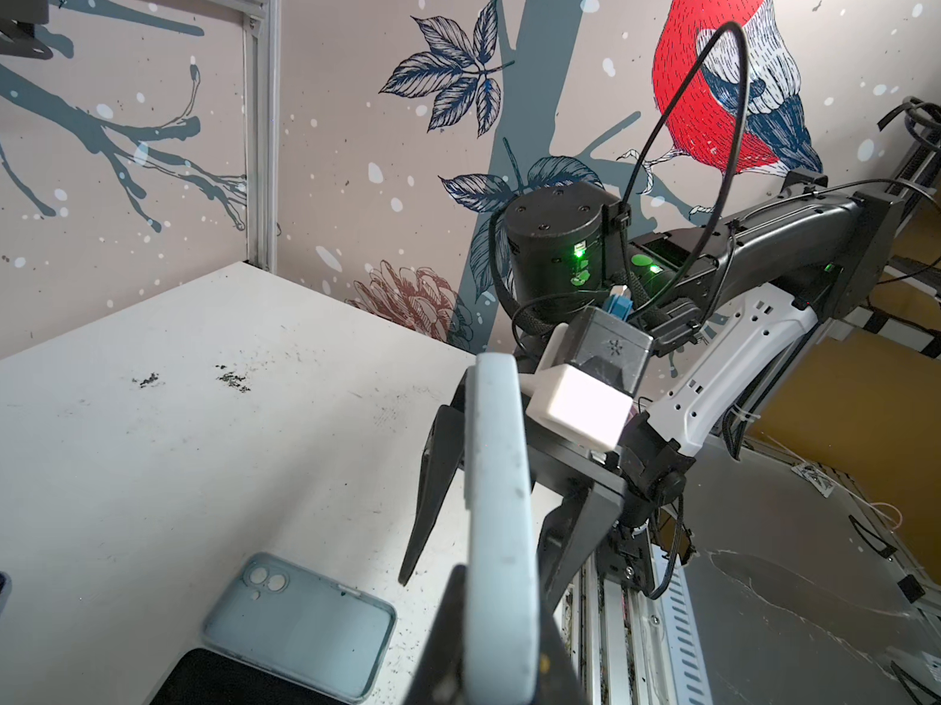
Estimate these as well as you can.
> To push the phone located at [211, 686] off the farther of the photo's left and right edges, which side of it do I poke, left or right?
Left.
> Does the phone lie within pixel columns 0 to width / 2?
Yes.
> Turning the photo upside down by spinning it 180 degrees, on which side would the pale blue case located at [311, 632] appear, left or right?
Right.
